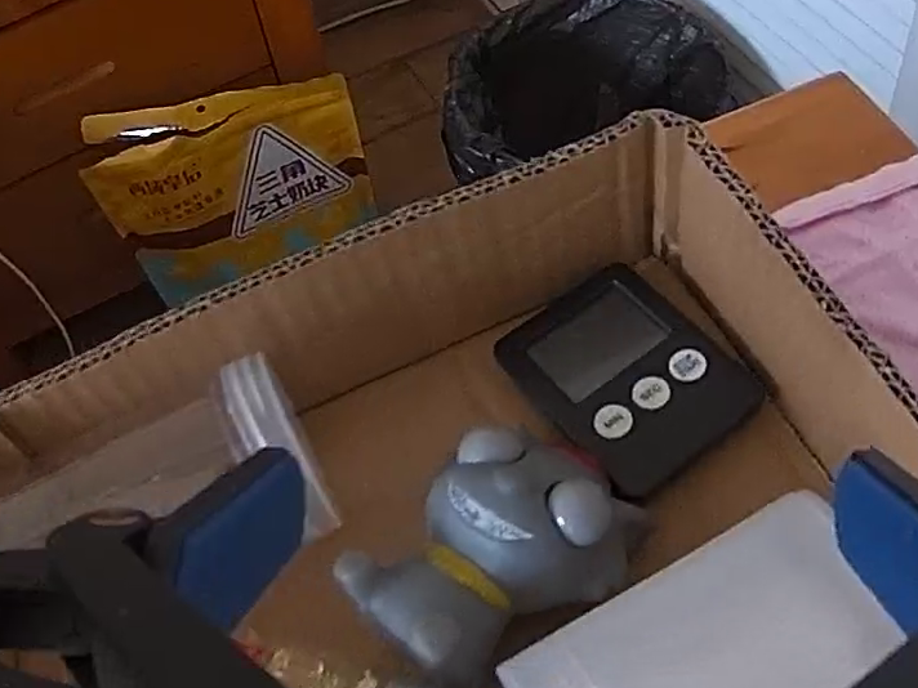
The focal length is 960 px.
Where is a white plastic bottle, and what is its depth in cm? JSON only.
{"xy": [712, 647], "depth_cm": 18.8}
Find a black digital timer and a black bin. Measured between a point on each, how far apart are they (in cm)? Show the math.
Black digital timer: at (628, 376), depth ~ 27.7 cm
Black bin: at (583, 80), depth ~ 92.6 cm
Offset across the image ~ 19.2 cm
Depth offset = 92.6 - 27.7 = 64.9 cm
Distance = sqrt(offset across the image**2 + depth offset**2) = sqrt(19.2**2 + 64.9**2) = 67.7 cm
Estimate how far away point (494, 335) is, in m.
0.30
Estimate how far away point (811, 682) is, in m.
0.18
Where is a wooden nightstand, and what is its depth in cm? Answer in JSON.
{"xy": [41, 16], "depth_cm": 66.8}
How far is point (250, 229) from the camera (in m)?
0.85
